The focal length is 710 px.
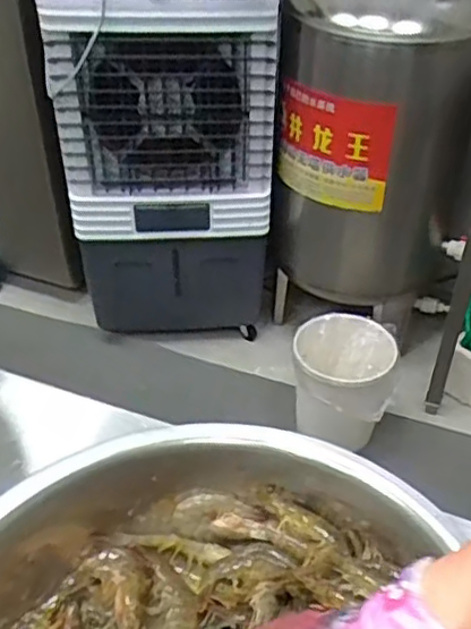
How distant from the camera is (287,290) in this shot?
1.925m

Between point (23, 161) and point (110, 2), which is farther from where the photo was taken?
point (23, 161)

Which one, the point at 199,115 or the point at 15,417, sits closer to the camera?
the point at 15,417

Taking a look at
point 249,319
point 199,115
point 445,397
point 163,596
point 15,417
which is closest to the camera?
point 163,596

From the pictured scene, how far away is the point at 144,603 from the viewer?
0.503m

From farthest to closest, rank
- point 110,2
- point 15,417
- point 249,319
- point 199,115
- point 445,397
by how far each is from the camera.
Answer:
point 249,319 → point 445,397 → point 199,115 → point 110,2 → point 15,417

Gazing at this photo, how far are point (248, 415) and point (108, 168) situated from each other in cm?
74.0

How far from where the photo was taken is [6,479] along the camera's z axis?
63.7cm

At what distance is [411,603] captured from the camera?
1.106 feet

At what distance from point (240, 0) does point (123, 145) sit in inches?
15.88

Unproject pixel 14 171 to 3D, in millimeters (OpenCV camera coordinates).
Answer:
(-569, -364, 1885)

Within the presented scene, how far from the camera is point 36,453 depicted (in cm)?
66.1

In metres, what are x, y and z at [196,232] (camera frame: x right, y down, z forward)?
(-0.092, -0.192, 1.707)

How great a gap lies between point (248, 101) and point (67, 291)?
82.6 cm

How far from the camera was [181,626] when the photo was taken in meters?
0.491

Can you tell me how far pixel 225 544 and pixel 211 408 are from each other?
4.669 ft

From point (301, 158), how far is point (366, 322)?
1.298ft

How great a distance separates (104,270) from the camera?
1.787 m

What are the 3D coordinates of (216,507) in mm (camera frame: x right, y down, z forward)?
(-15, 153, 551)

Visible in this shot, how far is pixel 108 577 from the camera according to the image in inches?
20.60

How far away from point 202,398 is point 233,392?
11.6cm

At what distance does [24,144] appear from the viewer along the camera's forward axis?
1.821 meters

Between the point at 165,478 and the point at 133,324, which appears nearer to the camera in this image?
the point at 165,478
